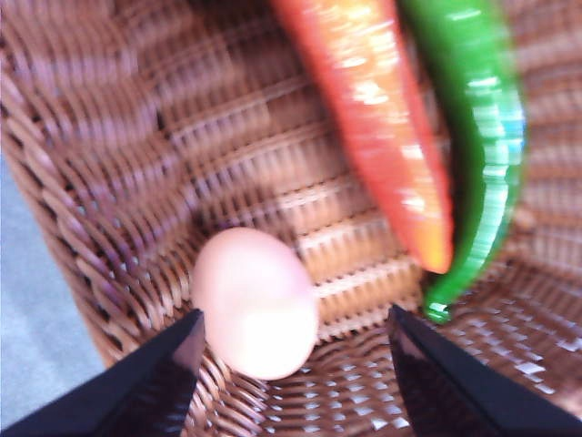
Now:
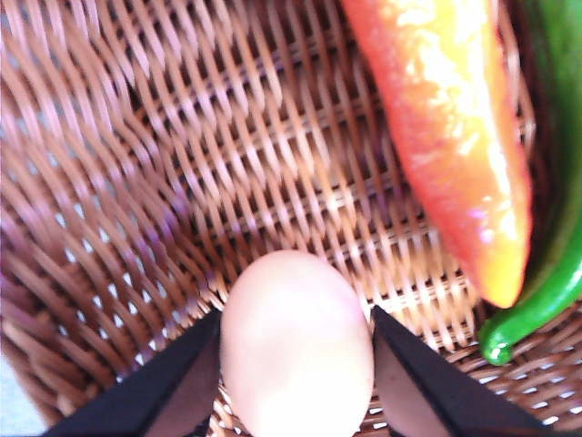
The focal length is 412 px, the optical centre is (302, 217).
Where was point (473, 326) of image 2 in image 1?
[421, 296]
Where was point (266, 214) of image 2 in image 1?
[258, 207]
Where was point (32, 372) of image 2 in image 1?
[92, 302]
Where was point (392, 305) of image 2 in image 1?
[357, 279]
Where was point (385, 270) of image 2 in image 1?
[350, 251]
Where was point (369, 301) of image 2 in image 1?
[340, 277]
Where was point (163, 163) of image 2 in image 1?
[180, 169]
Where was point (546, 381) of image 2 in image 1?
[479, 335]
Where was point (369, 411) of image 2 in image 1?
[343, 371]
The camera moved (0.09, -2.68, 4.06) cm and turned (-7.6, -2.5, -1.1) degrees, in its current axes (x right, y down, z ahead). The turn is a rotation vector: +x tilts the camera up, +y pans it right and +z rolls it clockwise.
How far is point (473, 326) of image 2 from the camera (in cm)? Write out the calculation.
Match in image 1: (421, 296)
Lens distortion: small
Without the rotation = (421, 296) rotated by (7.6, 2.5, 1.1) degrees = (438, 244)
Shift in y = 244 - 326 = -82 px
Pixels from centre = 244 - 217 = 27 px
Depth = (focal length × move down - pixels from centre × move ahead) / shift = (412 × (-2.68) - 27 × 4.06) / (-82) = (-1104.16 - 109.62) / (-82) = -1213.78 / (-82) = 14.8 cm
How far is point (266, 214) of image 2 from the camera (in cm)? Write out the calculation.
Match in image 1: (258, 207)
Lens distortion: small
Without the rotation = (258, 207) rotated by (7.6, 2.5, 1.1) degrees = (276, 151)
Shift in y = 151 - 214 = -63 px
Pixels from centre = 151 - 217 = -66 px
Depth = (focal length × move down - pixels from centre × move ahead) / shift = (412 × (-2.68) - (-66) × 4.06) / (-63) = (-1104.16 - (-267.96)) / (-63) = -836.2 / (-63) = 13.3 cm
